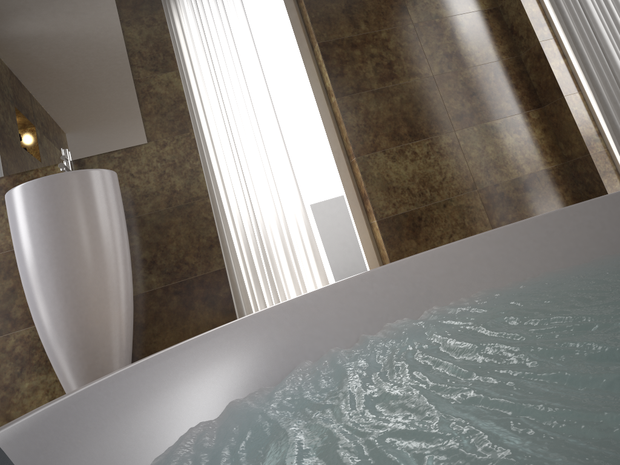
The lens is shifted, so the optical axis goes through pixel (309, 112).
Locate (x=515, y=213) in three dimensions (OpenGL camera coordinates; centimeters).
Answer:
(117, -58, -297)

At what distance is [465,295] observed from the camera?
4.30 feet

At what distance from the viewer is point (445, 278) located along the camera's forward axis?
1.35 m

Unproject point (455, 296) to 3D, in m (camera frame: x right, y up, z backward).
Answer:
(0.36, -0.46, -1.31)

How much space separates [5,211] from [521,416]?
100 inches

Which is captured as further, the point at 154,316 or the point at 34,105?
the point at 34,105

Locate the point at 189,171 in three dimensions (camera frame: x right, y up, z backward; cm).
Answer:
(-62, -30, -269)

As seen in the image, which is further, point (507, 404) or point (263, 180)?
point (263, 180)

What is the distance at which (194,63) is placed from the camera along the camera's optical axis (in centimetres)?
287

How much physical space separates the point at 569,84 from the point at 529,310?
2.48 metres

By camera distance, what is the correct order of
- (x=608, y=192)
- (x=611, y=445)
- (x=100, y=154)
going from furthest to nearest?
(x=608, y=192), (x=100, y=154), (x=611, y=445)

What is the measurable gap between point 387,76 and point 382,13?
42 cm

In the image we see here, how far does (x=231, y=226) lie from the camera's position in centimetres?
261

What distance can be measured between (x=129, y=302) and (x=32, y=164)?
0.87 m

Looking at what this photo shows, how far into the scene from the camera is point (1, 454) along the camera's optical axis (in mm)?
532

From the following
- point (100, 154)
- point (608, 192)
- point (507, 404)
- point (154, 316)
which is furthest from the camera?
point (608, 192)

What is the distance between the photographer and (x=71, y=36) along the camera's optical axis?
278cm

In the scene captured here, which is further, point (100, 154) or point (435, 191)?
point (435, 191)

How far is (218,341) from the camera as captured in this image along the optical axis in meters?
1.04

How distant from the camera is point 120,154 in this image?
265 cm

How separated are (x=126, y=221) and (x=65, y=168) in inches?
15.2

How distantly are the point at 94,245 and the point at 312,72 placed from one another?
1.55m

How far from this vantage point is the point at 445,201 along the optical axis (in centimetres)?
291
